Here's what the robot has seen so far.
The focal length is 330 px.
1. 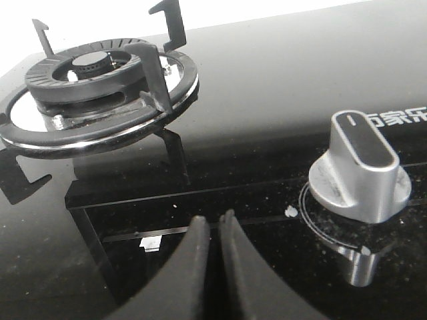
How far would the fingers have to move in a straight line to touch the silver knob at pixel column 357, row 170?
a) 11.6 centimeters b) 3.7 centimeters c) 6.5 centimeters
c

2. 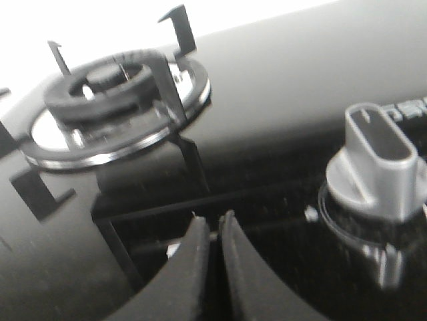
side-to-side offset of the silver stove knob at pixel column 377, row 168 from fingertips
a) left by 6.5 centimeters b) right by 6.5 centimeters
b

